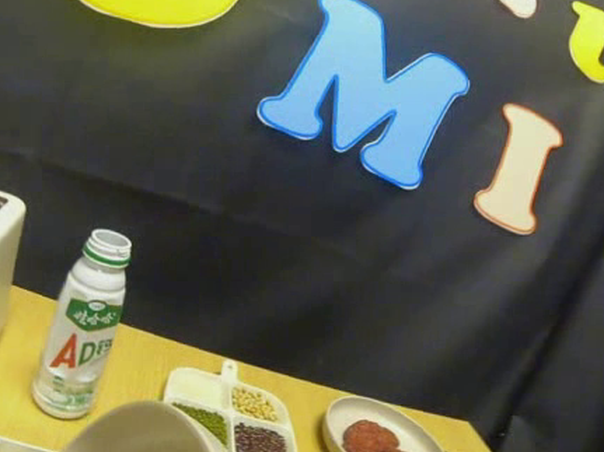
- Checking: how far is the surface at (339, 358) from my camera right now?
- ~0.856 m
- How far into the scene is the surface at (156, 76), counting from the camera?
- ~0.646 m
- Who is nearer to the camera, the surface at (302, 76) or the surface at (500, 151)?
- the surface at (302, 76)
- Estimate the camera's range to the surface at (543, 175).
- ~0.901 m
